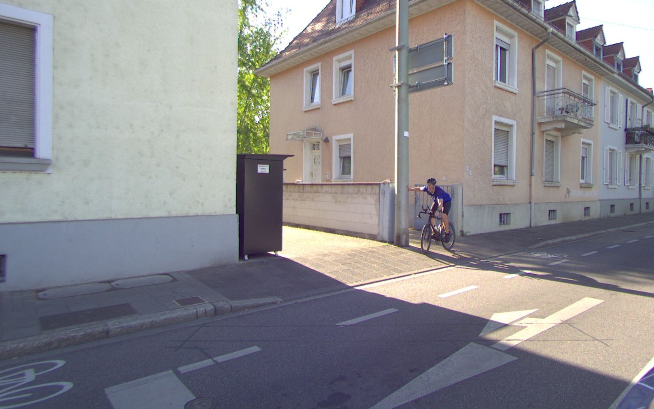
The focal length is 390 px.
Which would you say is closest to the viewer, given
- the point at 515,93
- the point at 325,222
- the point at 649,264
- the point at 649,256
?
the point at 649,264

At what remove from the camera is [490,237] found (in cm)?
1156

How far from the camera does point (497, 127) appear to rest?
13512 mm

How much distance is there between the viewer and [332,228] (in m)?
11.7

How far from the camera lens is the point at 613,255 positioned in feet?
30.3

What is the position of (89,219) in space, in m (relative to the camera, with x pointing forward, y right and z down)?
(5.75, -3.43, 0.21)

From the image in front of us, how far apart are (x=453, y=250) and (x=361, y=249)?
7.68ft

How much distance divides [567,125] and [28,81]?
1834 centimetres

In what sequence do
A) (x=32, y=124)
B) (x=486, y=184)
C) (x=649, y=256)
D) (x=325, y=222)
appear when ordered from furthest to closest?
(x=486, y=184) > (x=325, y=222) > (x=649, y=256) > (x=32, y=124)

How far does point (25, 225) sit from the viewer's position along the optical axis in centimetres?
531

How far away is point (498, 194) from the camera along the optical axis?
1334 cm

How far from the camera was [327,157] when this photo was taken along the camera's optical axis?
17.2m

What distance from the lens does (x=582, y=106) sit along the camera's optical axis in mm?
15387

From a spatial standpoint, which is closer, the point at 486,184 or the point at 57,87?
the point at 57,87

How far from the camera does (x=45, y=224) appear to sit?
5446 millimetres

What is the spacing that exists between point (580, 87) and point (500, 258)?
44.7 ft

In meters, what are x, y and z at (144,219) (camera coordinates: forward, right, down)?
(6.24, -2.86, 0.22)

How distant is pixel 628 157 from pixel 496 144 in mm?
15418

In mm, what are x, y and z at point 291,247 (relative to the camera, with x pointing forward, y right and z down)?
(8987, -813, 930)

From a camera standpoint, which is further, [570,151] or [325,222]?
[570,151]

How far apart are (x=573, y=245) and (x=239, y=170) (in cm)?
910

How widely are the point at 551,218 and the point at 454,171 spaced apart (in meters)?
6.66

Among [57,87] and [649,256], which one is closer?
[57,87]
